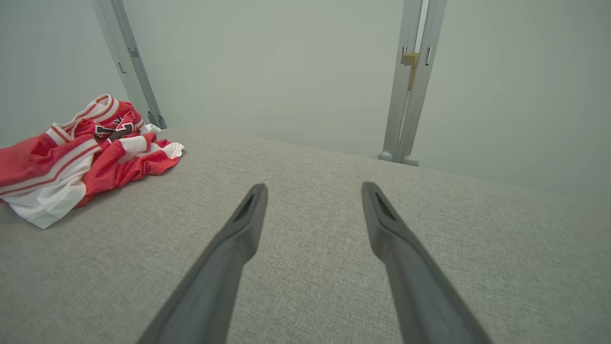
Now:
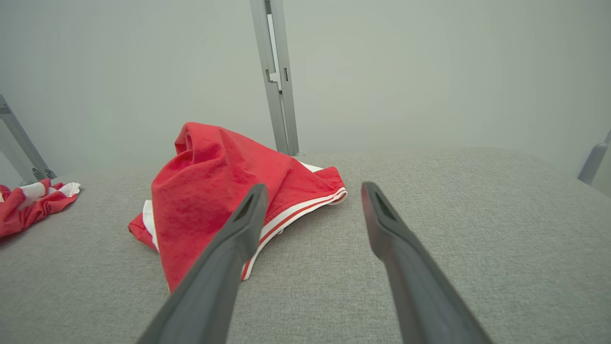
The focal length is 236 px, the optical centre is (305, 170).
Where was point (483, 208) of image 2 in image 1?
out of view
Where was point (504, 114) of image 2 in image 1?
out of view
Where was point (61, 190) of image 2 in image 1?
[164, 149]
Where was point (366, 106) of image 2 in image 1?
[532, 117]
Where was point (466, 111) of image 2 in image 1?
out of view
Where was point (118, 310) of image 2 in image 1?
out of view
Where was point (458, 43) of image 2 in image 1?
out of view
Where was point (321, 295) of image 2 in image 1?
out of view
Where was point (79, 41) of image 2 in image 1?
out of view
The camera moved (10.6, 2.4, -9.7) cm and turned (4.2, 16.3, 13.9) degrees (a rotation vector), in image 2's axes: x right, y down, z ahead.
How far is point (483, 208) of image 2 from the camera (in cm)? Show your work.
Match in image 1: out of view, so can't triangulate
Estimated depth ≈ 28.2 cm
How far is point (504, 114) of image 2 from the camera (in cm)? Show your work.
Match in image 1: out of view, so can't triangulate
Estimated depth ≈ 66.1 cm
